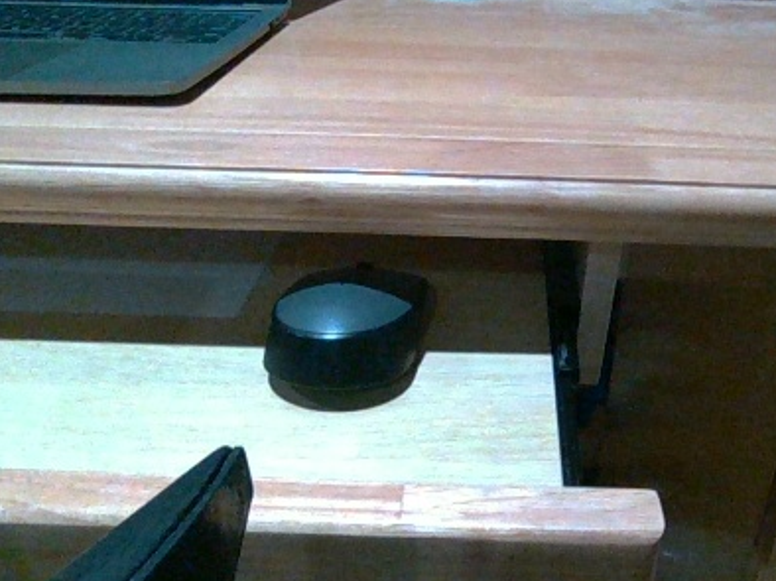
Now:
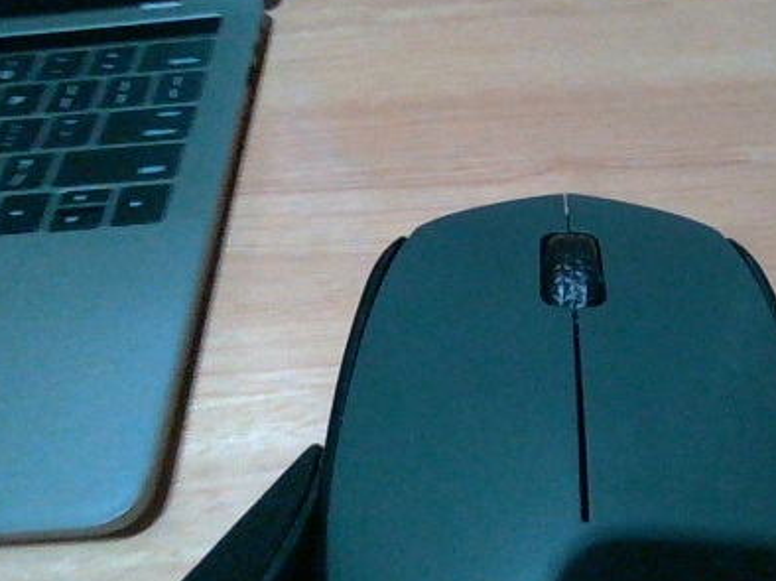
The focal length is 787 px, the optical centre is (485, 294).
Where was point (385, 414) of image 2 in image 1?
moved
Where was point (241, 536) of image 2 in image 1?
on the gripper
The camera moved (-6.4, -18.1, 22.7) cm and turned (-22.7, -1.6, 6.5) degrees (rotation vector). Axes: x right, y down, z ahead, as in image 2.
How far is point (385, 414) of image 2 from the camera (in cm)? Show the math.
Match in image 1: it moved, so can't triangulate
Estimated depth ≈ 8.7 cm
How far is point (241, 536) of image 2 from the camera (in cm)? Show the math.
Match in image 1: it moves with the camera, so can't triangulate
Estimated depth ≈ 7.7 cm
